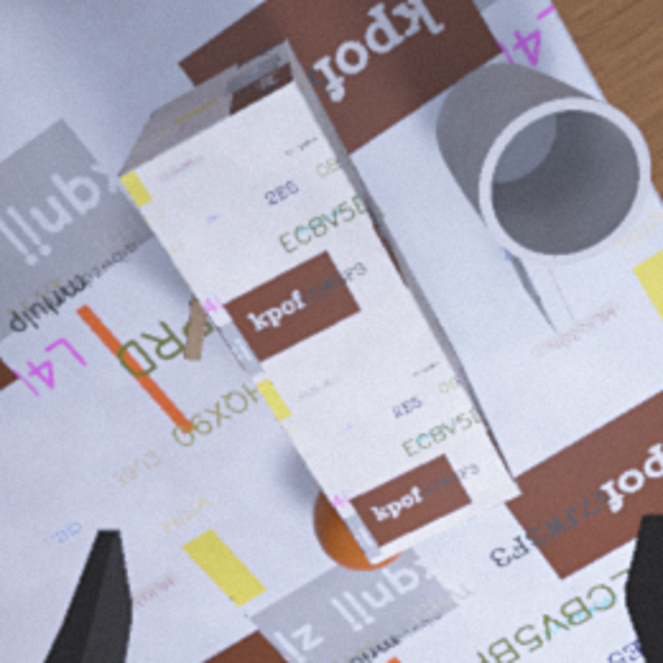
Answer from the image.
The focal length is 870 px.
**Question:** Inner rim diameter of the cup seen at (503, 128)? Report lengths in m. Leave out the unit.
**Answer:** 0.061

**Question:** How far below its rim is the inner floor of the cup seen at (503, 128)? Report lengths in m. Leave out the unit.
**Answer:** 0.100

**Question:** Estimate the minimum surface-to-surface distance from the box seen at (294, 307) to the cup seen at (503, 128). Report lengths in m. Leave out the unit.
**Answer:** 0.039

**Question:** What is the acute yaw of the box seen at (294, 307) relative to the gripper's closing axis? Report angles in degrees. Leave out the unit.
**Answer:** 62

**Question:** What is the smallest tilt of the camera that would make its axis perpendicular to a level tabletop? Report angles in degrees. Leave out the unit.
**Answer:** 26

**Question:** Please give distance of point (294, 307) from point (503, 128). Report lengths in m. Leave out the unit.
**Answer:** 0.107

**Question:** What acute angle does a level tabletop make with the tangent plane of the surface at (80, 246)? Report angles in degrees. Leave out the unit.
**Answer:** 0

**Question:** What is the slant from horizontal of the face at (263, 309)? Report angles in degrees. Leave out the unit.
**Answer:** 0

